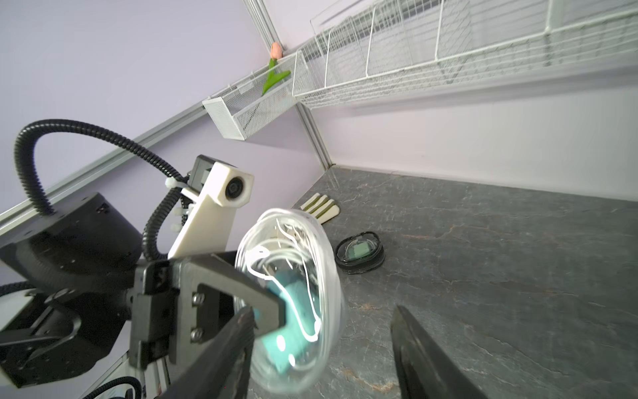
Would moving the gripper to the right take it away from the teal plug adapter at (x=293, y=321)? Reply YES or NO. -> YES
Which side of the black-rimmed oval case at (x=361, y=252) are the jaws on in the picture, left or right? -> left
The teal plug adapter at (x=293, y=321) is the target. Does the black-rimmed oval case at (x=361, y=252) need to go farther from the camera or closer to it to reach it? Answer with one word. -> closer
